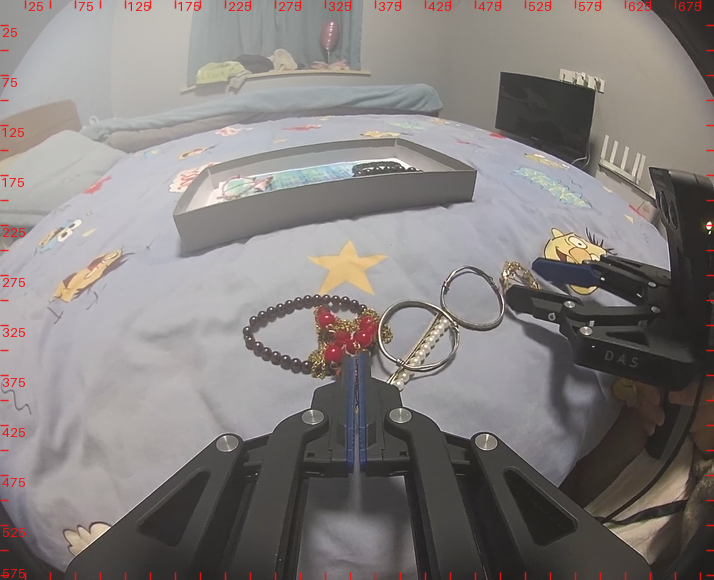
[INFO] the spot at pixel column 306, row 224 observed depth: 0.219 m
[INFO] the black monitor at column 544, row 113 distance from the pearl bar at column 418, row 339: 1.746 m
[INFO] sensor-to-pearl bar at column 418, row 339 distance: 0.150 m
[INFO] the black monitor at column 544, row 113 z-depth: 1.045 m
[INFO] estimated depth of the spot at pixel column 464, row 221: 0.226 m
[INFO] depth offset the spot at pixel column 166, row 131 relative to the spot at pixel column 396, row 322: 0.640 m
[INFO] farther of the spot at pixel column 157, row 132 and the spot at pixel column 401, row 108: The spot at pixel column 401, row 108
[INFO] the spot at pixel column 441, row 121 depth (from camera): 0.972 m
